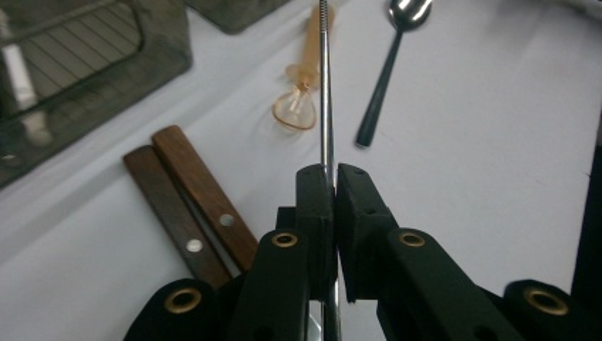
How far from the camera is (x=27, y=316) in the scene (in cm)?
12.2

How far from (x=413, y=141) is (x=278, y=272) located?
0.17 metres

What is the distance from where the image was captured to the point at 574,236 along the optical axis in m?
0.19

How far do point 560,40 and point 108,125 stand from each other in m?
0.40

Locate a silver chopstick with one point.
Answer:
(325, 85)

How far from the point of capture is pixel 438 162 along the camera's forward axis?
198 millimetres

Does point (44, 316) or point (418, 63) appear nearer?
point (44, 316)

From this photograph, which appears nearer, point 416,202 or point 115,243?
point 115,243

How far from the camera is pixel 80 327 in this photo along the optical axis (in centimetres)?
12.3

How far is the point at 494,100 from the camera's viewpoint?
9.41 inches

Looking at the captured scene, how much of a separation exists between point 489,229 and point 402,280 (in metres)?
0.15

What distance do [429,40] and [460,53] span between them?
1.13 inches

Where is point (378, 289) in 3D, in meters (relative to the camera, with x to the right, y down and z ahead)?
(0.019, 0.029, 0.076)

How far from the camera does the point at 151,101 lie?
18.4cm

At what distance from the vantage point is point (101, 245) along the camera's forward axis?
14.0 centimetres

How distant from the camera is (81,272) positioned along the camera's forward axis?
0.13m

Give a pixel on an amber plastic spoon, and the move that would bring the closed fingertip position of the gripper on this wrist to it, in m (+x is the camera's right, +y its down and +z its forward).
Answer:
(301, 85), offset (-0.009, -0.063, 0.089)

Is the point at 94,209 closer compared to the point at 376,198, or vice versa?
the point at 376,198

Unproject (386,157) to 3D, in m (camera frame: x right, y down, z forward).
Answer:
(0.054, -0.009, 0.193)
